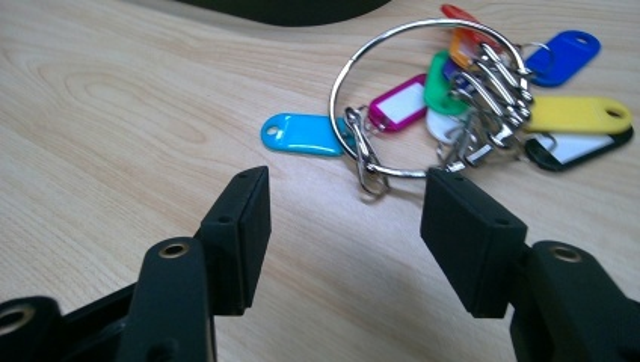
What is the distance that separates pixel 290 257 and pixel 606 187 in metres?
0.13

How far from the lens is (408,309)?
0.12 metres

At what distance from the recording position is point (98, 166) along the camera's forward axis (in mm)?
170

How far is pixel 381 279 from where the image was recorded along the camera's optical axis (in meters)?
0.12

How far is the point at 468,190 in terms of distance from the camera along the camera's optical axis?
85mm

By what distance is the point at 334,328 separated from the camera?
11.7cm

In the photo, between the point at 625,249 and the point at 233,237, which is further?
the point at 625,249

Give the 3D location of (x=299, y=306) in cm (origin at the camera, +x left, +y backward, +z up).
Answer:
(0.7, -12.2, -4.7)

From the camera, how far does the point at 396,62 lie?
0.18m

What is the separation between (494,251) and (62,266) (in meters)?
0.17

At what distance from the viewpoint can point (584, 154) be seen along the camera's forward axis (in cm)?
13.5

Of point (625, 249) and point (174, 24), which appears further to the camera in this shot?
point (174, 24)

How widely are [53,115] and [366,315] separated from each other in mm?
212

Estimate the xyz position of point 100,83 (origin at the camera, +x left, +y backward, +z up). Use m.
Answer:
(0.138, -0.206, 0.061)

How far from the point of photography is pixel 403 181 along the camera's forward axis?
0.469 ft

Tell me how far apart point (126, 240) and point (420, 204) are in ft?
0.42

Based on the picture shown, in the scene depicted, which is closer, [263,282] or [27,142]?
[263,282]

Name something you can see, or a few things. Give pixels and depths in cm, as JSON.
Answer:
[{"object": "tabletop", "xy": [113, 113], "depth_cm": 18.9}]
